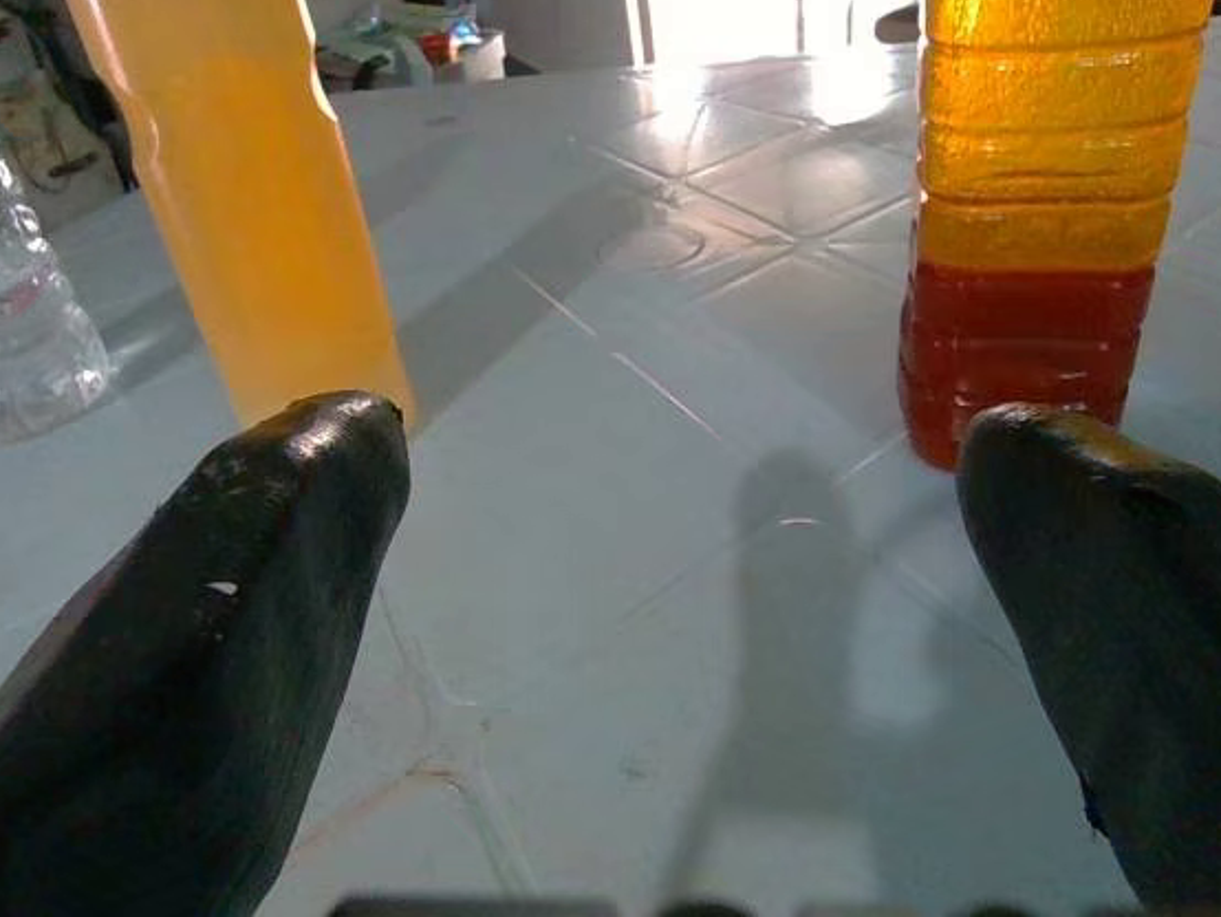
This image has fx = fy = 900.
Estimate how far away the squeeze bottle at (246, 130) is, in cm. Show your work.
True size ≈ 5.0 cm
Edge pixels: (132, 164), (331, 106)
Size in pixels = √((331 − 132)² + (164 − 106)²) = 207 px
Depth = focal length × true size / size in pixels = 900 × 5.0 / 207 = 21.7 cm
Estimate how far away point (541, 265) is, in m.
0.407
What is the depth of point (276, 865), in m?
0.072
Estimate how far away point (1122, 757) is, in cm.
7.3
